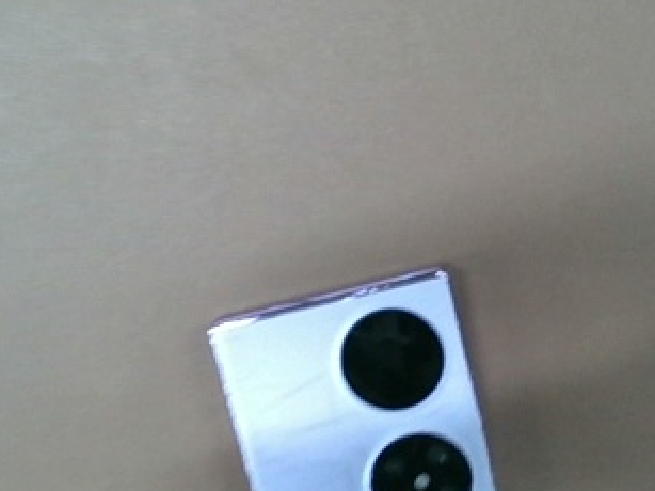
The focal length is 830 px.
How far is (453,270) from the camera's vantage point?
267 millimetres

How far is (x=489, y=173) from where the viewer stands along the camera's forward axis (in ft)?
0.864

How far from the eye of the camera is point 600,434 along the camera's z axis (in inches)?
10.64

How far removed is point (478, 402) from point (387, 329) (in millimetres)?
44

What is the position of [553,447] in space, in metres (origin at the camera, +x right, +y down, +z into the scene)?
(0.076, 0.068, 0.271)

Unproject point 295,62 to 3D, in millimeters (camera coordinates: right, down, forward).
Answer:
(-10, -57, 261)

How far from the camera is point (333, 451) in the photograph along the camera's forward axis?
0.850 ft

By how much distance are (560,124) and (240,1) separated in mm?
107

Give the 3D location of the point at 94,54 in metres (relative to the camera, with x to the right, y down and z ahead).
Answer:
(-0.072, -0.059, 0.262)

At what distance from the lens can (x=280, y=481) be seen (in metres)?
0.260

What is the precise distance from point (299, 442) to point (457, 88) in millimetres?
122

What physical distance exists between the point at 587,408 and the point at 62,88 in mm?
199

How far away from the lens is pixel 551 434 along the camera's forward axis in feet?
0.889

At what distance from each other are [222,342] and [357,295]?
44mm

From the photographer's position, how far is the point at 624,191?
26.3cm

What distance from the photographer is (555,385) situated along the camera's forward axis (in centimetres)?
26.9

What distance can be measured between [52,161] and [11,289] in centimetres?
4.4

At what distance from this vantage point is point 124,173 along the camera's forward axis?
0.266 meters
